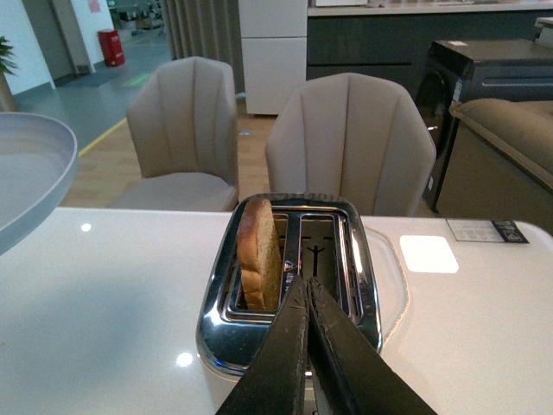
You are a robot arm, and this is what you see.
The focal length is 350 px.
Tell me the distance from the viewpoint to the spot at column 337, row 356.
6.9 centimetres
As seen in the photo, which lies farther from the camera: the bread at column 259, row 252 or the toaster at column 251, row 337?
the bread
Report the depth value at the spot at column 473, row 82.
162.4 centimetres
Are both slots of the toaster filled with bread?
No, only one slot has a slice of bread in it.
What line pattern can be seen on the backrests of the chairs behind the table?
The backrests have vertical seams that divide them into panels.
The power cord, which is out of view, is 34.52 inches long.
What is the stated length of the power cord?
34.52 inches
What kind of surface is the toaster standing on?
A white tabletop
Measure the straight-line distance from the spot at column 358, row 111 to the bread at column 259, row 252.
83.2 centimetres
